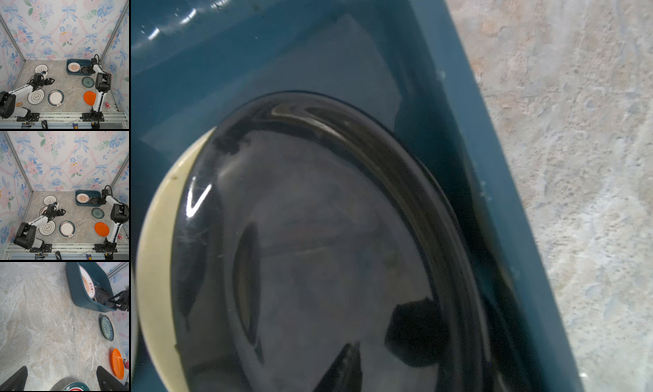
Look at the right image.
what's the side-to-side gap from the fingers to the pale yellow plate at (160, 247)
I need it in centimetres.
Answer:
left by 12.2 cm
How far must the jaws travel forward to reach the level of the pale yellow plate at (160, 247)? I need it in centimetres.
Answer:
4.6 cm
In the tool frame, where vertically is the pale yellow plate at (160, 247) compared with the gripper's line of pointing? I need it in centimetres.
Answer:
up by 0.7 cm
